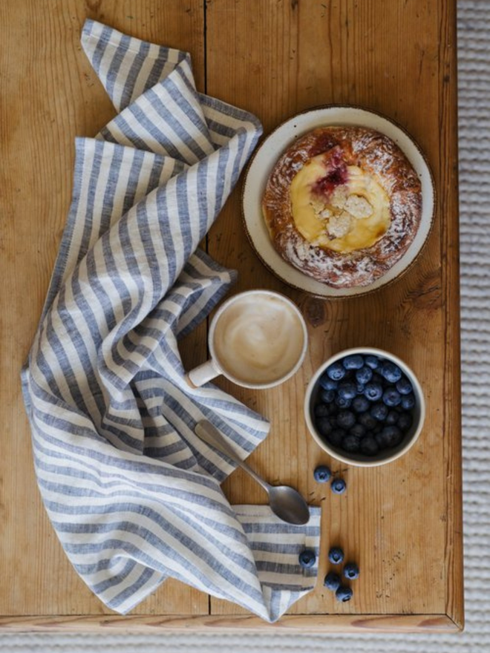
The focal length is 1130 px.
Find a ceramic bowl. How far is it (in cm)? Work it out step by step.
Location: (383, 453)
Opposite edges: (307, 389), (419, 435)
Size in pixels = sqrt((419 - 307)^2 + (435 - 389)^2) = 121 px
True size: about 10.3 cm
Depth = focal length * true size / size in pixels = 1130 * 10.3 / 121 = 96.2 cm
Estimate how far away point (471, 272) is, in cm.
131.4
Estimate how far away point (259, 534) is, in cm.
101.4
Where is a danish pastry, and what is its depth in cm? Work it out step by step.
Location: (342, 205)
Opposite edges: (326, 283), (358, 128)
Size in pixels = sqrt((358 - 326)^2 + (283 - 128)^2) = 158 px
True size: about 13.7 cm
Depth = focal length * true size / size in pixels = 1130 * 13.7 / 158 = 98.0 cm
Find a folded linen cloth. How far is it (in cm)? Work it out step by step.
Location: (134, 355)
Opposite edges: (129, 38), (160, 582)
Size in pixels = sqrt((160 - 129)^2 + (582 - 38)^2) = 545 px
True size: about 47.9 cm
Depth = focal length * true size / size in pixels = 1130 * 47.9 / 545 = 99.3 cm
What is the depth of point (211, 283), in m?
0.984
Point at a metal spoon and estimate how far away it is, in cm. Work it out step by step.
Location: (276, 493)
Opposite edges: (197, 422), (306, 522)
Size in pixels = sqrt((306 - 197)^2 + (522 - 422)^2) = 148 px
True size: about 13.1 cm
Depth = focal length * true size / size in pixels = 1130 * 13.1 / 148 = 100.0 cm
